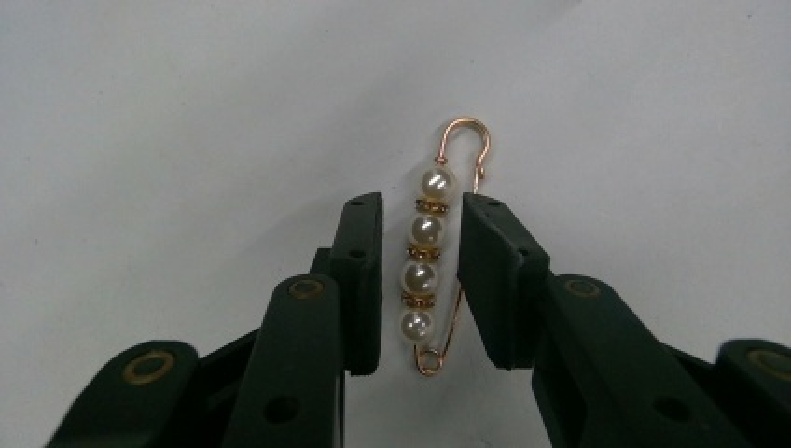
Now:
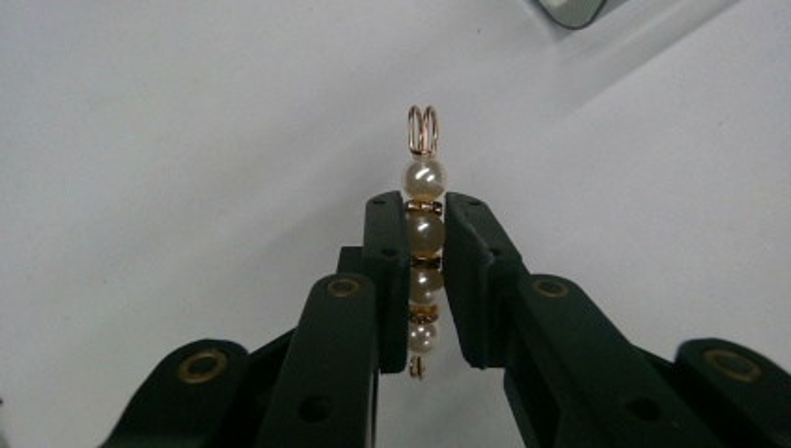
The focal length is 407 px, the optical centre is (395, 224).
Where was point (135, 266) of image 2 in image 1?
[68, 220]
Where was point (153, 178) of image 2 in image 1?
[75, 116]
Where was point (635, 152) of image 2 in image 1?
[645, 52]
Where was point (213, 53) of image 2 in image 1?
out of view
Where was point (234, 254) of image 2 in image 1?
[178, 201]
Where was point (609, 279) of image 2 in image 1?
[610, 206]
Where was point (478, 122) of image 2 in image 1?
[455, 25]
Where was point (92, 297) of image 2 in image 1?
[24, 258]
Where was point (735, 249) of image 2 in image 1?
[760, 163]
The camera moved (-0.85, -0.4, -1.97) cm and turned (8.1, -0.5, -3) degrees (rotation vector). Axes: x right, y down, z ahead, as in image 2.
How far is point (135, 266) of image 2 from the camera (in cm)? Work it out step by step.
Same point in image 1: (68, 220)
Lens distortion: small
With the camera's turn undone = (68, 220) rotated by (-8.1, 0.5, 3) degrees = (71, 261)
Parallax in x = 71 − 135 = -64 px
Pixels from centre = 71 − 395 = -324 px
Depth = (focal length × move right − pixels from centre × move ahead) / parallax = (407 × (-0.85) − (-324) × (-1.97)) / (-64) = (-345.95 − 638.28) / (-64) = -984.23 / (-64) = 15.4 cm
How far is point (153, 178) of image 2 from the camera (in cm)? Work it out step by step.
Same point in image 1: (75, 116)
Lens distortion: small
With the camera's turn undone = (75, 116) rotated by (-8.1, 0.5, 3) degrees = (94, 160)
Parallax in x = 94 − 153 = -59 px
Pixels from centre = 94 − 395 = -301 px
Depth = (focal length × move right − pixels from centre × move ahead) / parallax = (407 × (-0.85) − (-301) × (-1.97)) / (-59) = (-345.95 − 592.97) / (-59) = -938.92 / (-59) = 15.9 cm
